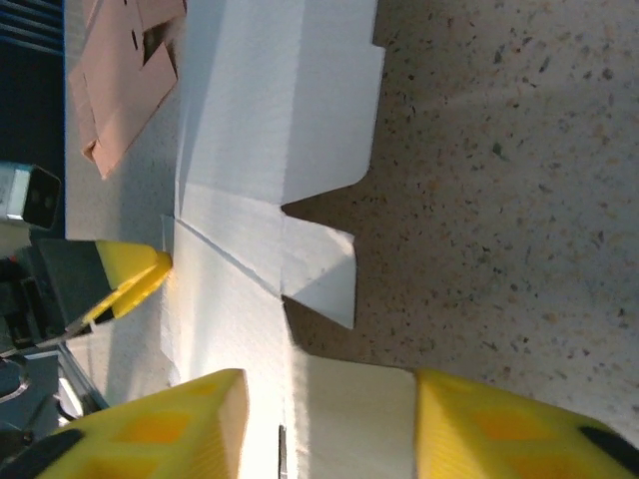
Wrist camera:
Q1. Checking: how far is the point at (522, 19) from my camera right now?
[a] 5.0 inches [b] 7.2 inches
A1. a

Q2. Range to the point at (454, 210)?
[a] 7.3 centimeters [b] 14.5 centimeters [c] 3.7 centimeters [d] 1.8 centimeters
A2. b

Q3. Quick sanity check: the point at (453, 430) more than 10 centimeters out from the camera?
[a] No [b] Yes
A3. a

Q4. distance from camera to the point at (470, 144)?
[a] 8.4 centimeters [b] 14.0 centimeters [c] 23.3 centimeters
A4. b

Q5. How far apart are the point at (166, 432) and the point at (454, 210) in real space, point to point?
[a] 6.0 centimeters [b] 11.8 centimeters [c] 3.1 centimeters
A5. b

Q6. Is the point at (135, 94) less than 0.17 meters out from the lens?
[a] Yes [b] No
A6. b

